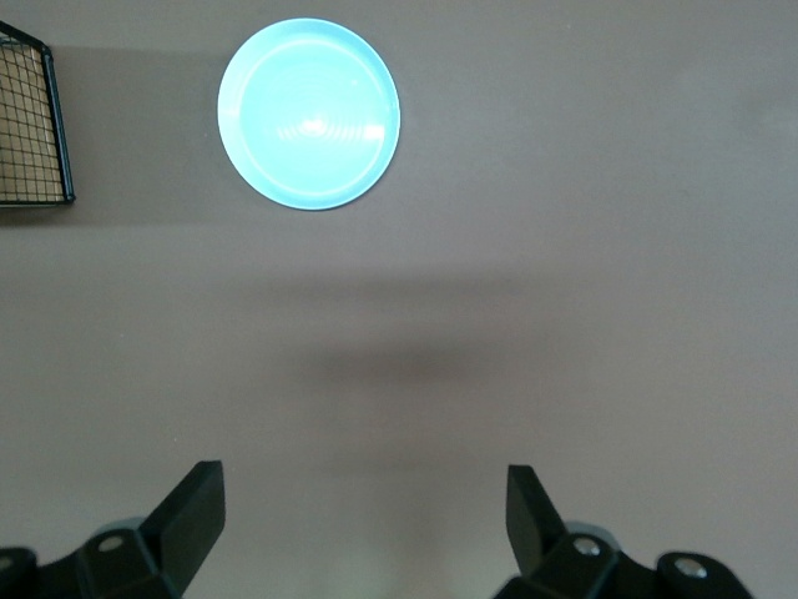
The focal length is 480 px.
**Question:** To line the hand up with the light blue plate seen at (308,100), how far left or right, and how far up or down?
**Answer:** left 8.3 centimetres / up 22.9 centimetres

**Question:** Along the approach vector, what's the offset from the TCP to the light blue plate seen at (308,100)?
**Answer:** around 36.7 centimetres

